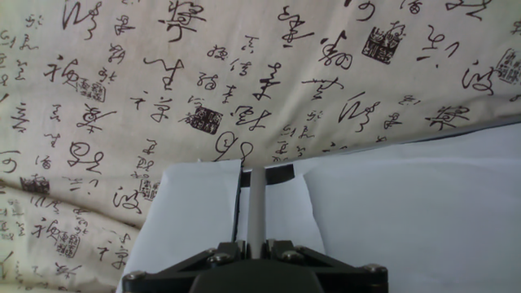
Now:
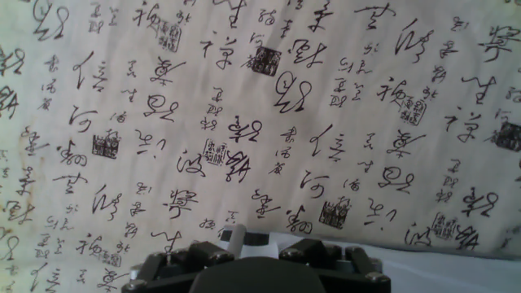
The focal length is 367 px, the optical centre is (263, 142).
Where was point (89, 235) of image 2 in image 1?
[61, 60]
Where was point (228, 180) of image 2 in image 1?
out of view
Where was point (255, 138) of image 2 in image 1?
out of view
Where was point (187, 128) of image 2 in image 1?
out of view
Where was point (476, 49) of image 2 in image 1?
out of view
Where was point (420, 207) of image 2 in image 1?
[489, 40]
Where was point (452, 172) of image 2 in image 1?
out of view
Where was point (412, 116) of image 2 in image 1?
out of view
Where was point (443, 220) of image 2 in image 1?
[511, 58]
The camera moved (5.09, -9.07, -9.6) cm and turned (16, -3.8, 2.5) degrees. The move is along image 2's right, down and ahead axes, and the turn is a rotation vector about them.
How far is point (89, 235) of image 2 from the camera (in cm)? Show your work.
Match in image 1: (61, 60)
Lens distortion: small
With the camera's turn undone = (61, 60) rotated by (-16, 3.8, -2.5) degrees = (94, 173)
Disparity in y = 173 - 235 = -62 px
Pixels from centre = 173 - 142 = 31 px
Depth = (focal length * move down - pixels from centre * move ahead) / disparity = (367 * (-9.07) - 31 * (-9.6)) / (-62) = (-3328.69 - (-297.6)) / (-62) = -3031.09 / (-62) = 48.9 cm
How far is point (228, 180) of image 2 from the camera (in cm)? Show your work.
Match in image 1: out of view, so can't triangulate
Depth ≈ 47.2 cm
